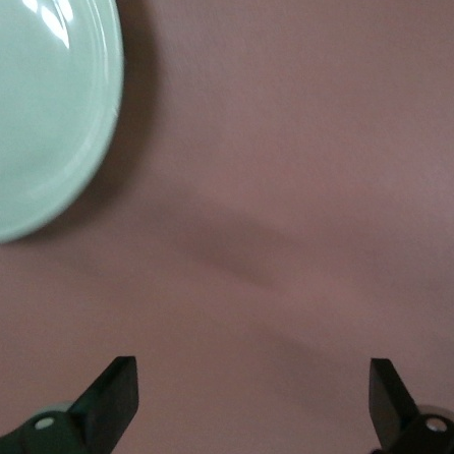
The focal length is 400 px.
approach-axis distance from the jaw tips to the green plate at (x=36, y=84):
6.3 cm
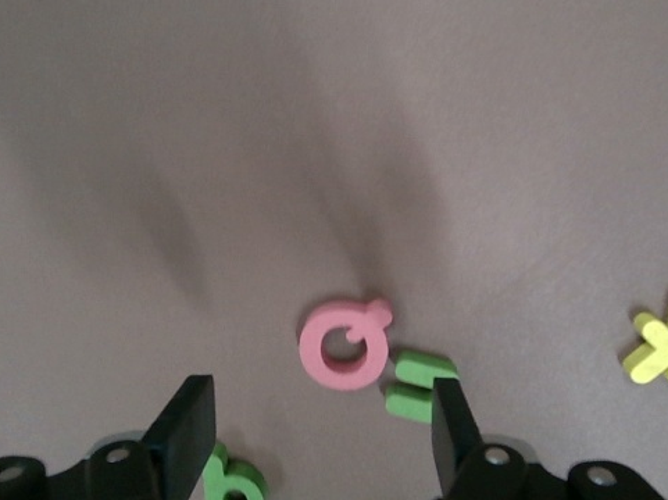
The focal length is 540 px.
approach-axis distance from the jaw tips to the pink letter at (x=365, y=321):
3.1 cm
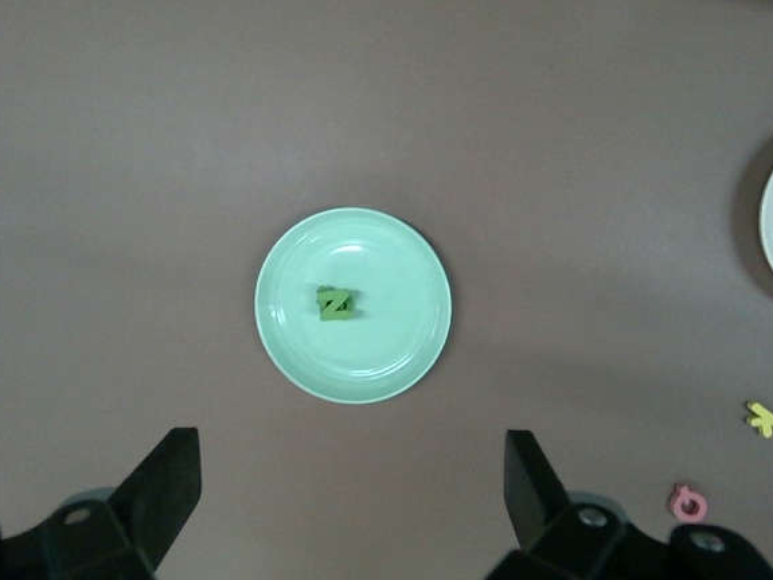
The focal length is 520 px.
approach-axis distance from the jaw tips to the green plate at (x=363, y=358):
38.2 cm
